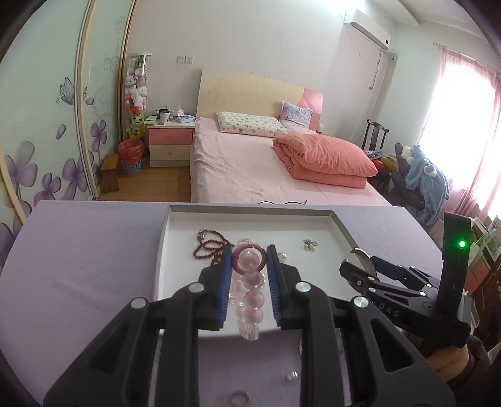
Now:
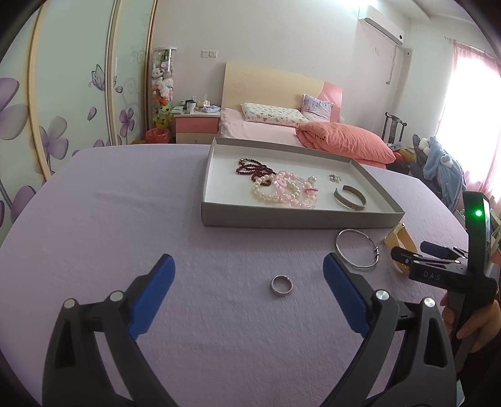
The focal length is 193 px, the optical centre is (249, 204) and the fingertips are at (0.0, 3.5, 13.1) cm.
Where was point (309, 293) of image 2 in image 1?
[266, 400]
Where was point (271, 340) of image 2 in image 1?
out of view
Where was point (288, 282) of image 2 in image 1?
[246, 396]
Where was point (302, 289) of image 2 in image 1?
[259, 398]
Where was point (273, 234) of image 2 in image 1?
[232, 347]
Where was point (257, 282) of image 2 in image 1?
[216, 396]
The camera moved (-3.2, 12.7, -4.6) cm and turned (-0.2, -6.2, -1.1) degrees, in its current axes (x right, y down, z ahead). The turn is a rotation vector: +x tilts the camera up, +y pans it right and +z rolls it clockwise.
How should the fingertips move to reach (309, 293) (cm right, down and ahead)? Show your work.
Match in image 1: (266, 400)
Lens distortion: too large to triangulate
Estimated depth ≈ 16.9 cm
Right of the camera ≈ 5.9 cm
Down from the camera ≈ 8.8 cm
From the fingertips = (right, down, depth) − fingertips = (5.9, 8.8, 16.9) − (0.0, 3.5, 13.1) = (5.9, 5.3, 3.8) cm
Is that point where the fingertips would close? no
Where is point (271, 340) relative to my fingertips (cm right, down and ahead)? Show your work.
Match in image 1: out of view, so can't triangulate
Estimated depth ≈ 12.9 cm
Right of the camera ≈ 1.8 cm
Down from the camera ≈ 11.2 cm
From the fingertips = (right, down, depth) − fingertips = (1.8, 11.2, 12.9) − (0.0, 3.5, 13.1) = (1.8, 7.7, -0.2) cm
Is that point where the fingertips would close? no
